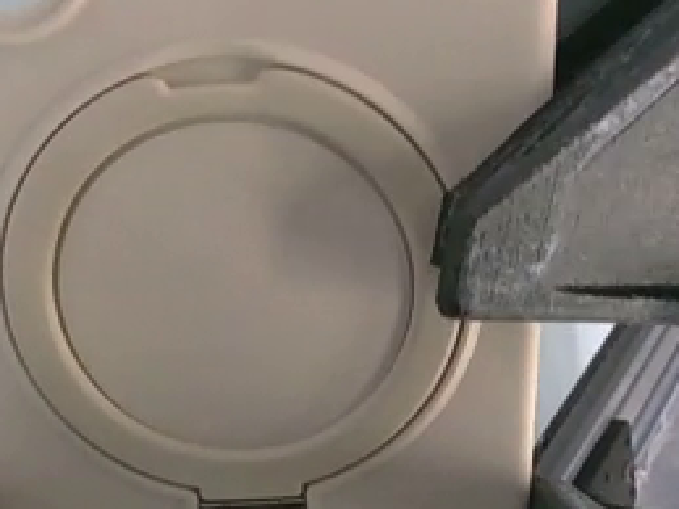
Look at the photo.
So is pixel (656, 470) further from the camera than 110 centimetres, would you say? no
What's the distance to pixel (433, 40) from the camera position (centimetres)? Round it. 12
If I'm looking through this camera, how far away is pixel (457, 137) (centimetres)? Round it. 12
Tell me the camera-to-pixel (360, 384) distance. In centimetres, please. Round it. 13
